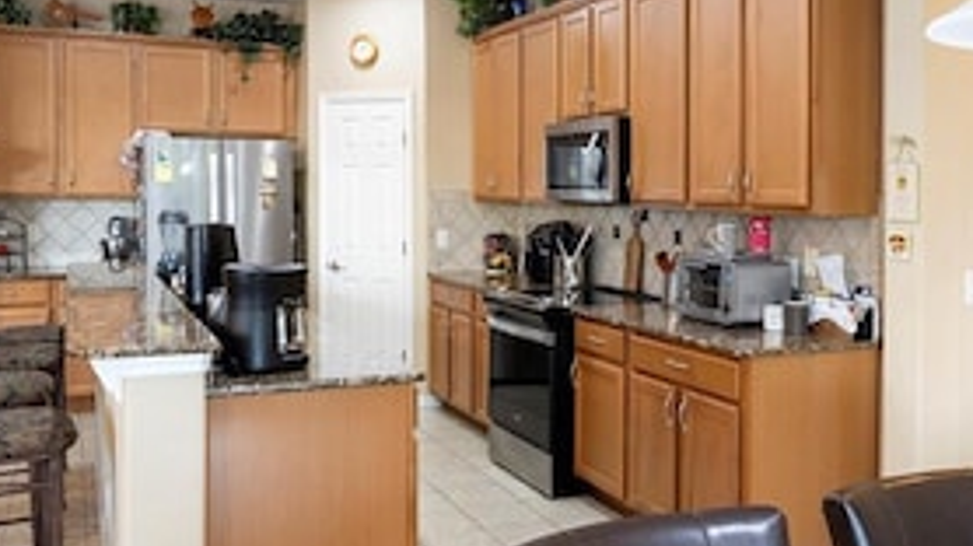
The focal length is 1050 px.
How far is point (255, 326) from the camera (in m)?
3.154
